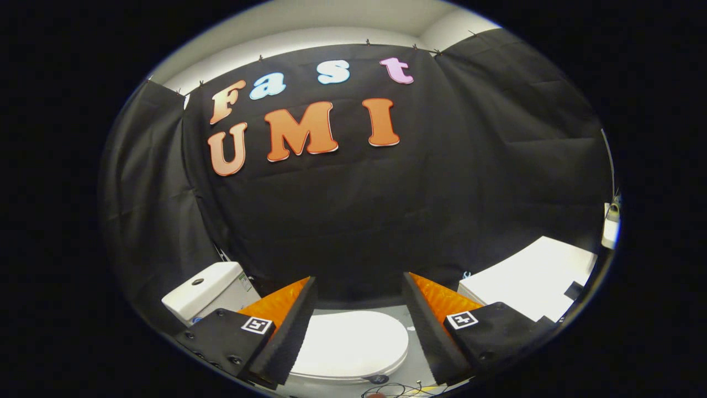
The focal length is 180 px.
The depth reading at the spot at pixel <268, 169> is 35.8 in.
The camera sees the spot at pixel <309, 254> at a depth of 41.0 in.
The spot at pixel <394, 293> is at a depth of 45.6 in.
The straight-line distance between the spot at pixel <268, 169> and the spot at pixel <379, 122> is 27.7 in.
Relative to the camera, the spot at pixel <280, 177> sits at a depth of 36.3 in.
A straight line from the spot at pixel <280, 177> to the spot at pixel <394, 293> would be 45.9 in long.
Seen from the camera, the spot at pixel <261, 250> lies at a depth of 40.8 in.
